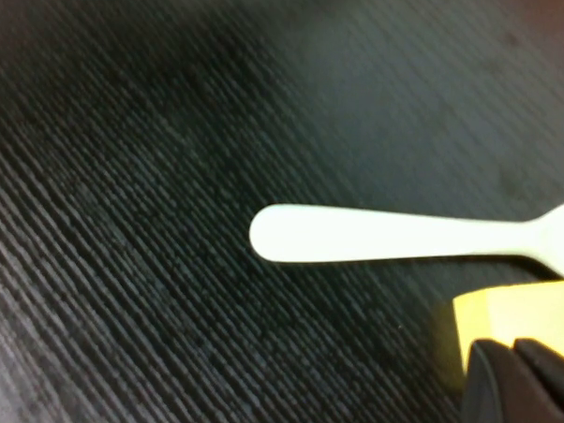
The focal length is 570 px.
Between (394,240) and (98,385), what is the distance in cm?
12.6

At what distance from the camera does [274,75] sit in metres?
0.249

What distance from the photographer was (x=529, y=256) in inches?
9.08

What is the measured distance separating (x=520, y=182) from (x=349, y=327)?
0.094 meters

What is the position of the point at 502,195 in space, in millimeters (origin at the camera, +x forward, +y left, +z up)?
(239, -92, 7)

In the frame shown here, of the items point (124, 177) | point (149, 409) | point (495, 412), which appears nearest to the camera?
point (495, 412)

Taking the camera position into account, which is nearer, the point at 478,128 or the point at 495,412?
the point at 495,412

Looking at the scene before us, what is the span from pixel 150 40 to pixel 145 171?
0.059 m

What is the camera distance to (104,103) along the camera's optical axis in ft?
0.800

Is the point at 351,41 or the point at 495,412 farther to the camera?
the point at 351,41

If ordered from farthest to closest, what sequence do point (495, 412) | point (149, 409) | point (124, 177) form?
1. point (124, 177)
2. point (149, 409)
3. point (495, 412)

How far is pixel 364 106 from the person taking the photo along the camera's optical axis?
24.7cm

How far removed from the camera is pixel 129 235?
0.756ft

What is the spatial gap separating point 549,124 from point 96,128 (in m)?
0.193

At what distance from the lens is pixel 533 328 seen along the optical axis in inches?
7.48

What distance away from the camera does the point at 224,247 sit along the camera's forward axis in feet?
0.755

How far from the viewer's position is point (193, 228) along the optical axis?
0.760 ft

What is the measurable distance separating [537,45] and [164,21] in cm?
16.4

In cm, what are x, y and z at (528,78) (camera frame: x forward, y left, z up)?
(25.2, -10.7, 5.8)

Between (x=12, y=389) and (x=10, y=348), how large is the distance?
15mm

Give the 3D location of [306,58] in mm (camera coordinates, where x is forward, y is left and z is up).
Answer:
(251, -11, 67)

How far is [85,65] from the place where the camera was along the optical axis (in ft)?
0.812

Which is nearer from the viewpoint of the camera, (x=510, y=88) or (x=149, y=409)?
(x=149, y=409)
